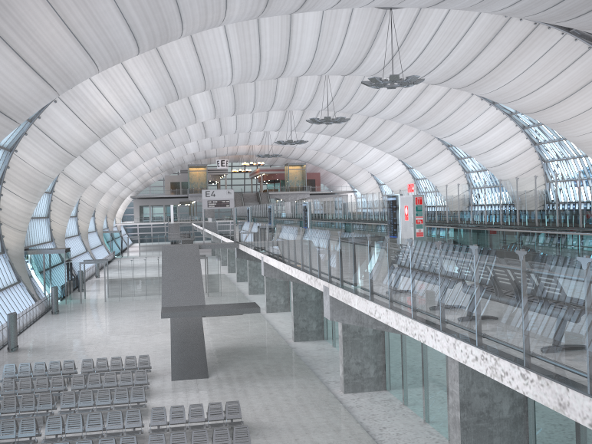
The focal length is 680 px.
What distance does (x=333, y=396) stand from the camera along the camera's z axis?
2367 cm

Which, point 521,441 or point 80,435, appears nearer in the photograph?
point 521,441

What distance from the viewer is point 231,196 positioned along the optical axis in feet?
109

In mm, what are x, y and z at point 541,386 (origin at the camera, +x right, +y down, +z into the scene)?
(2123, 1427, 5895)

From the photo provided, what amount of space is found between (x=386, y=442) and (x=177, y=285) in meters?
12.0

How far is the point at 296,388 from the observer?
81.5ft

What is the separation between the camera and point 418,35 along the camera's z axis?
4607cm

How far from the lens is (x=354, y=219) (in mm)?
35181

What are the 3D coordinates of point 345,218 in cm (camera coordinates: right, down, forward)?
(270, -17, 3706)

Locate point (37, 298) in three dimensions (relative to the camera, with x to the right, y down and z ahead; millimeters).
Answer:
(-17919, 5317, 47720)

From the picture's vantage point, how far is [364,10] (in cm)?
4326

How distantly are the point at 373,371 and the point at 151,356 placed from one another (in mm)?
11602

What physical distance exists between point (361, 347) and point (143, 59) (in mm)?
26051

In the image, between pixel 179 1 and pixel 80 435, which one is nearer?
pixel 80 435

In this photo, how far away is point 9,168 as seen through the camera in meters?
43.1

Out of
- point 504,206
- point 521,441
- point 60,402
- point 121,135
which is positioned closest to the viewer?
point 521,441

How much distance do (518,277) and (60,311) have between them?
44.8m

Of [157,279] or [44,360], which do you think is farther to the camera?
[157,279]

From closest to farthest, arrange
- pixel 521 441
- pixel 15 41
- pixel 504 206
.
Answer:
pixel 521 441 < pixel 504 206 < pixel 15 41

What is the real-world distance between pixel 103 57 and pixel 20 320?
17.8m

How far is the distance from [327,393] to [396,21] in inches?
1131

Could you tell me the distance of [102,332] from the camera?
3802 cm

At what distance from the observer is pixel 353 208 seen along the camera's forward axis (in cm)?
3527
